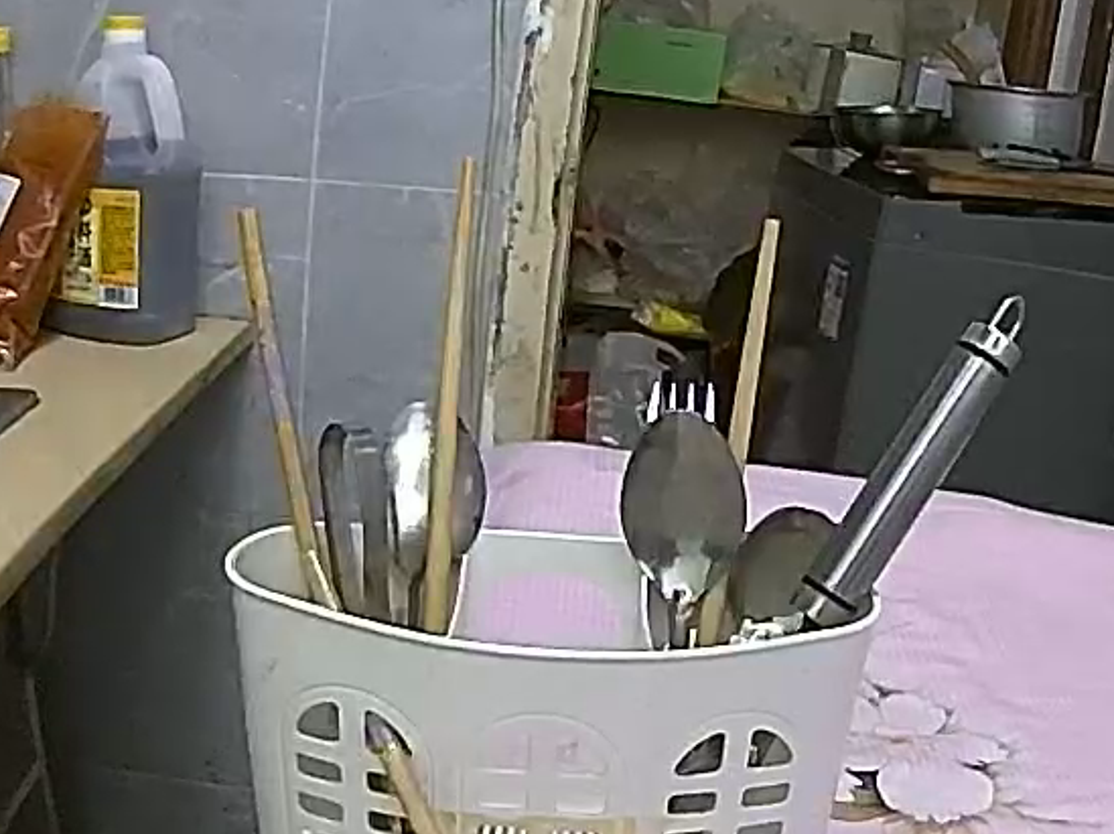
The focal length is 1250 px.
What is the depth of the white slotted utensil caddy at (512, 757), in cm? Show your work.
Physical size ≈ 17.3 cm
Edges: (249, 745), (839, 773)
Apparent size = √((839 − 249)² + (773 − 745)²) = 591 px
Depth = focal length × physical size / apparent size = 1250 × 17.3 / 591 = 36.6 cm
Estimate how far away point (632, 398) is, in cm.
190.8
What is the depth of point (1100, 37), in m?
1.91
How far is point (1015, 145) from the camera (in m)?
1.59
